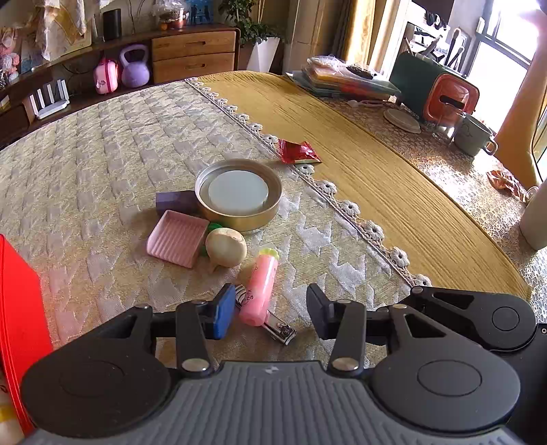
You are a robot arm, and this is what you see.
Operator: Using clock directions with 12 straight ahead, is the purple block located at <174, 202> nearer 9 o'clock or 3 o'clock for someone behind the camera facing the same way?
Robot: 9 o'clock.
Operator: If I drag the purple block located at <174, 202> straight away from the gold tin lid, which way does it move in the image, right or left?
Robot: Left.
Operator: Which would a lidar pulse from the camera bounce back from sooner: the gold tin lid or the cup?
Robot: The gold tin lid.
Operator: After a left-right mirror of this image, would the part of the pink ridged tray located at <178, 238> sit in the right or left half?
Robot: Right.
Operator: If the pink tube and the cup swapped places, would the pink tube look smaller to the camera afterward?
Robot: Yes.
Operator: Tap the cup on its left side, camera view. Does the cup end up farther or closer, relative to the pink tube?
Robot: Farther.
